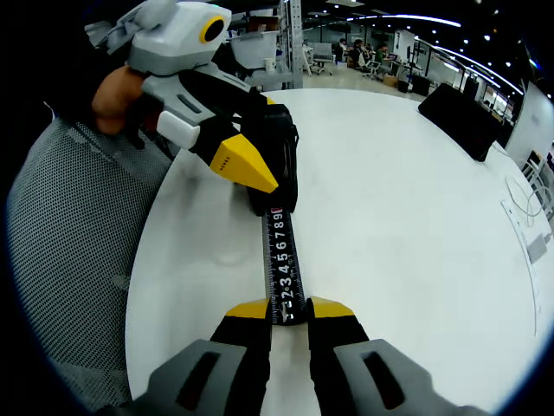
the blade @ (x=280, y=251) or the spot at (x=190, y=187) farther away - the spot at (x=190, y=187)
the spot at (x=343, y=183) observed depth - 19.5 centimetres
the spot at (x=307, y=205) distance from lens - 17.9 centimetres
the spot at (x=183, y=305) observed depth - 12.4 centimetres
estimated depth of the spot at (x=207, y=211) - 18.3 centimetres
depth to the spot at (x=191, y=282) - 13.7 centimetres
